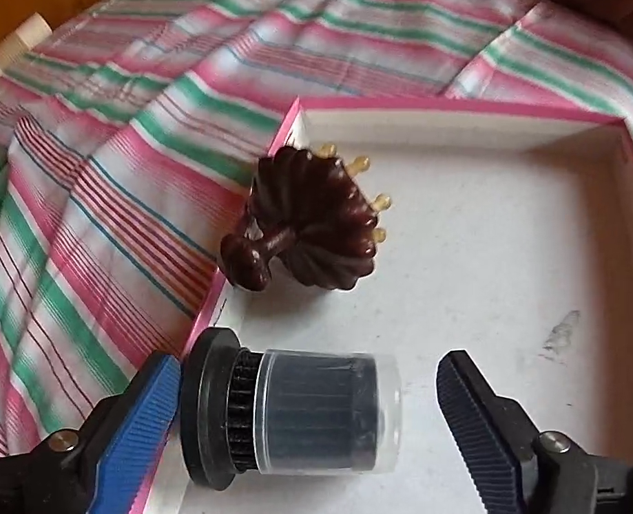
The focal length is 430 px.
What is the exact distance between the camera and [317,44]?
0.322 metres

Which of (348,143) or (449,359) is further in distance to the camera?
(348,143)

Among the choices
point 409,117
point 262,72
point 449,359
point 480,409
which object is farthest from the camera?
point 262,72

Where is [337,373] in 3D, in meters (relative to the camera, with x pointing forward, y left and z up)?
(0.129, -0.007, -0.037)

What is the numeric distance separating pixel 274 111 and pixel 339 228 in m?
0.158

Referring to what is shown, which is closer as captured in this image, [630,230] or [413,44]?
[630,230]

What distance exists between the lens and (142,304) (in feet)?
0.704

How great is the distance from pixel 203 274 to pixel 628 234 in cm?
21.9

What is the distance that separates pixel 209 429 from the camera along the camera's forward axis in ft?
0.379

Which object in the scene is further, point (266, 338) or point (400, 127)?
point (400, 127)

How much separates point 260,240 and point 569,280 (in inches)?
5.36

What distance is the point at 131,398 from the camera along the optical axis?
8.8 cm

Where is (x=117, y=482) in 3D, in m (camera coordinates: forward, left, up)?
(0.070, 0.040, -0.046)

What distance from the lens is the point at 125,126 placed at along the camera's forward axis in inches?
11.55

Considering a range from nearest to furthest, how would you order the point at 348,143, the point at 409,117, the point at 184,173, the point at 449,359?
the point at 449,359 < the point at 409,117 < the point at 348,143 < the point at 184,173

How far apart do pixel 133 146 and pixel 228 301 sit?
18.2 cm

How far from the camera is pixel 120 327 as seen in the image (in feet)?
0.684

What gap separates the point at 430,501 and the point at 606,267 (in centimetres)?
12.9

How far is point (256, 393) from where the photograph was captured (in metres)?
0.124

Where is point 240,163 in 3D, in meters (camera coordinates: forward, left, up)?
(0.259, 0.048, 0.059)

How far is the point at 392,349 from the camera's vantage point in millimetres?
170

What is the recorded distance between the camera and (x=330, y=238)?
0.528 ft

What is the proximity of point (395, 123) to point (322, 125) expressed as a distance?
4.3 centimetres
